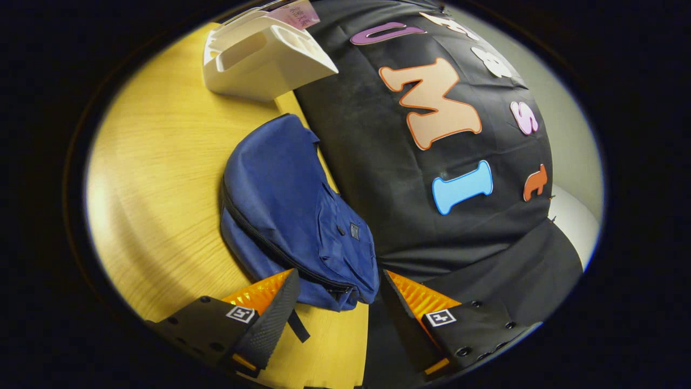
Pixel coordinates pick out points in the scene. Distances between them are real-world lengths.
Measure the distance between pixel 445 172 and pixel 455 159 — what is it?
7.1 centimetres

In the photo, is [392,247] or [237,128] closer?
[237,128]

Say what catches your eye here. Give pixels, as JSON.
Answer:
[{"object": "matt woven-cloth schoolbag", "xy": [280, 200]}]

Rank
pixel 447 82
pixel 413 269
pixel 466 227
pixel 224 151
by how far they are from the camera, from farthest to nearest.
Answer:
pixel 413 269
pixel 466 227
pixel 447 82
pixel 224 151

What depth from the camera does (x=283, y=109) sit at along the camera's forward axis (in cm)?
41.0

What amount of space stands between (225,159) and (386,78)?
2.025 ft

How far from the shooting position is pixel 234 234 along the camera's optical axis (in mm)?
134

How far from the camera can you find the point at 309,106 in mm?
597

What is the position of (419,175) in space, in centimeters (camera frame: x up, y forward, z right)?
(10.1, 60.4, 27.2)

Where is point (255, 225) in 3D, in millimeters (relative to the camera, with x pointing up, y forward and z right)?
(-26, 140, -82)

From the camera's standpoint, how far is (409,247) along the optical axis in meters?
0.72

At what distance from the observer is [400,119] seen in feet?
1.78

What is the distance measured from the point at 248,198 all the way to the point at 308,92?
660mm

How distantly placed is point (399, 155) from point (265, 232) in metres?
0.56

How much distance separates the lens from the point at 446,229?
0.66m

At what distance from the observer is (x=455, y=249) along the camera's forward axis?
0.70 m

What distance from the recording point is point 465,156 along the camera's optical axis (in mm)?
538

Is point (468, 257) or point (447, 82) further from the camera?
point (468, 257)
